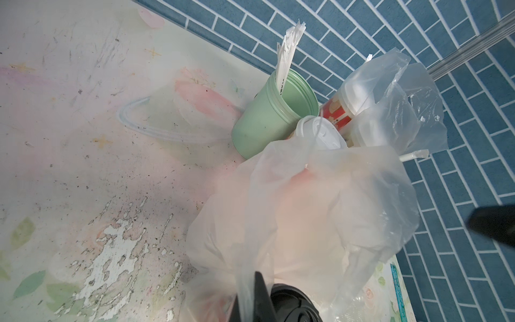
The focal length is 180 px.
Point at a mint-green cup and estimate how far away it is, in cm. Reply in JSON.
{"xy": [272, 114], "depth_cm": 29.7}
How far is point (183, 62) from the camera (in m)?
0.41
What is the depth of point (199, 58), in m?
0.44
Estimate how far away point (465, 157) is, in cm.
53.9
